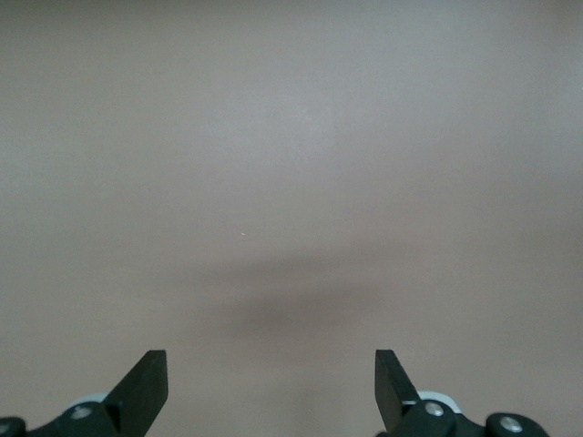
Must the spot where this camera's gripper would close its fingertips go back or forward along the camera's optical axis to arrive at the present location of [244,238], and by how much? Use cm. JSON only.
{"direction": "forward", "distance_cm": 43.2}

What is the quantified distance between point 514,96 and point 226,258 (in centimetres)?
54.2

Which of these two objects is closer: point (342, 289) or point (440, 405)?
point (440, 405)

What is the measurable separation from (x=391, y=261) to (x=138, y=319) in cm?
44.9

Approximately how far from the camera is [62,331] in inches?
24.25

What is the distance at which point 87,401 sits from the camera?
0.357 feet

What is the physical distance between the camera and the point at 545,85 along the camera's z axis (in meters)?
0.56

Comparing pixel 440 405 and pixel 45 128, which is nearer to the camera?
pixel 440 405

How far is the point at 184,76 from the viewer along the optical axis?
0.56 metres

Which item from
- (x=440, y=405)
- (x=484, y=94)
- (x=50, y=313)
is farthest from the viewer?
(x=50, y=313)

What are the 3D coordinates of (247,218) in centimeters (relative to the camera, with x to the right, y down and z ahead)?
(-7.9, -0.7, 59.2)

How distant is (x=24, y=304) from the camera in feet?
2.00

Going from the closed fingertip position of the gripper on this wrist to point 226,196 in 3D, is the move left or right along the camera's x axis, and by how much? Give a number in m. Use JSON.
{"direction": "left", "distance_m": 0.102}

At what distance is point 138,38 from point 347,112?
349 mm

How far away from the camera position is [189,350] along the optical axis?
0.62 meters

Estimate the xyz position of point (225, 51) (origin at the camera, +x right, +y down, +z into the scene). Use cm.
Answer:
(-10.9, -27.0, 55.3)

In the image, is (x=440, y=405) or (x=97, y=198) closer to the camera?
(x=440, y=405)

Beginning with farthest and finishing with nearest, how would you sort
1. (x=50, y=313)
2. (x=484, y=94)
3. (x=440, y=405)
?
(x=50, y=313), (x=484, y=94), (x=440, y=405)

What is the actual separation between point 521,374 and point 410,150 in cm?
45.4

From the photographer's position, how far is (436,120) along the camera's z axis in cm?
57.1

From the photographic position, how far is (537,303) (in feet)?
2.02

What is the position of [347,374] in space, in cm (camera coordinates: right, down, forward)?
(9.5, 27.3, 63.0)

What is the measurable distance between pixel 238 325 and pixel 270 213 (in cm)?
20.5

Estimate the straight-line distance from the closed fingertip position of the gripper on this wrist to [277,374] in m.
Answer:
0.51

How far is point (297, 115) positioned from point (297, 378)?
457mm

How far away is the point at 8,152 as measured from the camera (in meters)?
0.57

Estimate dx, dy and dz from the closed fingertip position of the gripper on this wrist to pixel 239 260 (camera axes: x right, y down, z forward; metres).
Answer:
(-0.084, 0.003, 0.438)
